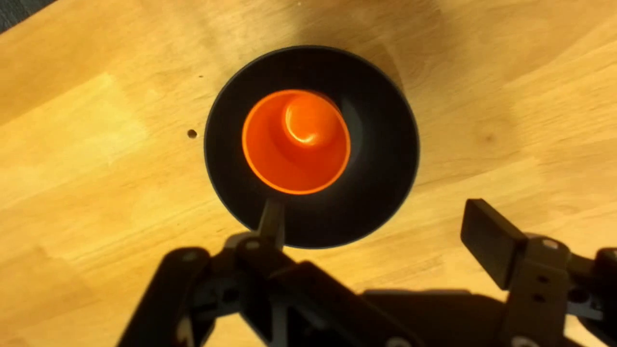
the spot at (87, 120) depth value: 0.360 m
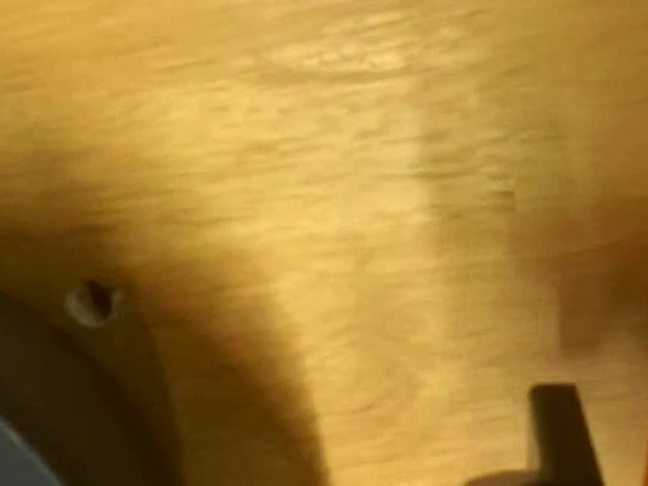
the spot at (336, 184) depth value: 0.207 m
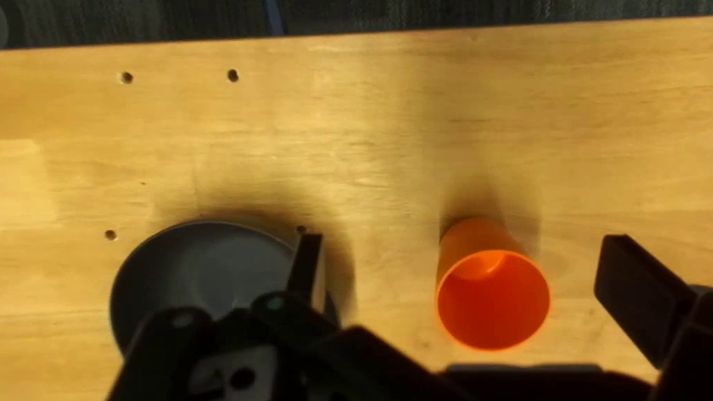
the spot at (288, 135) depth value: 0.395 m
